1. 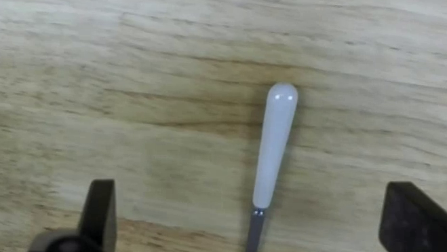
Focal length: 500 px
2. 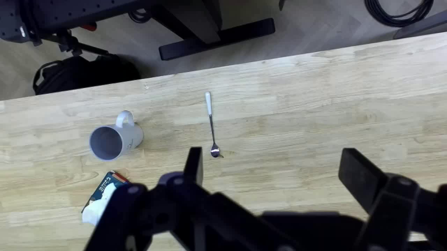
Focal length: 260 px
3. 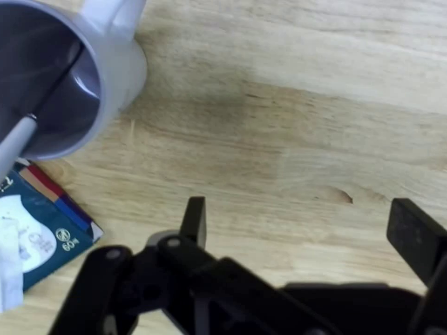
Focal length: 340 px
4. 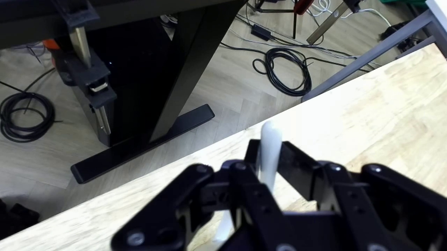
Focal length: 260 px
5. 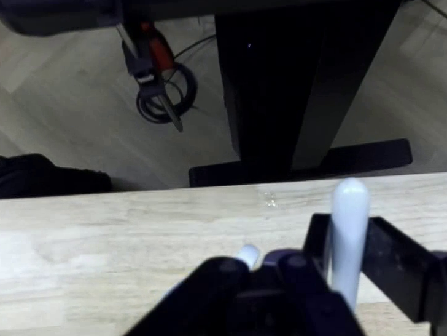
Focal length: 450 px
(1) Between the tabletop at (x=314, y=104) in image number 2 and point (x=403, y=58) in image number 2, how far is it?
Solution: 23.0cm
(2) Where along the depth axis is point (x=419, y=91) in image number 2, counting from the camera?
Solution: 61.9cm
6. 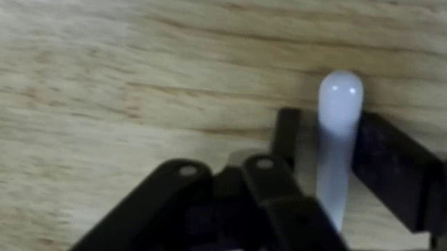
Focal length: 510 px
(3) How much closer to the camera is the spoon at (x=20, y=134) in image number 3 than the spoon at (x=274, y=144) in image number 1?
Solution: 4.3cm
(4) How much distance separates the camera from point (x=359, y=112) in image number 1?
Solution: 24.6cm
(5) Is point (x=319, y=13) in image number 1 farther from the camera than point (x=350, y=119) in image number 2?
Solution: no
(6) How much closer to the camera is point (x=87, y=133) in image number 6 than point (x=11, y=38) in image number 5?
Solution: 121.9cm
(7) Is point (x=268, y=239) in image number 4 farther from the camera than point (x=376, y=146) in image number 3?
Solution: no
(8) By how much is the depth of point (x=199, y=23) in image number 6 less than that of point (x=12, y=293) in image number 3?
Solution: 19.8cm
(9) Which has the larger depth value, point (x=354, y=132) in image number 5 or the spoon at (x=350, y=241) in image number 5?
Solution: point (x=354, y=132) in image number 5
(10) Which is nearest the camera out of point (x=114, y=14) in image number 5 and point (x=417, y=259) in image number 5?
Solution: point (x=417, y=259) in image number 5
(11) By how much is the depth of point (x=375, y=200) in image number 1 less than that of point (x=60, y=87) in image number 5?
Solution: 108.8cm
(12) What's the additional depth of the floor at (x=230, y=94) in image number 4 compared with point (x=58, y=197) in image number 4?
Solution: 42.9cm
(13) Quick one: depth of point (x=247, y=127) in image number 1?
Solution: 24.6cm
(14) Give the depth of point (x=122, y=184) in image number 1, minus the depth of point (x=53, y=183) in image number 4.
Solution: -62.6cm
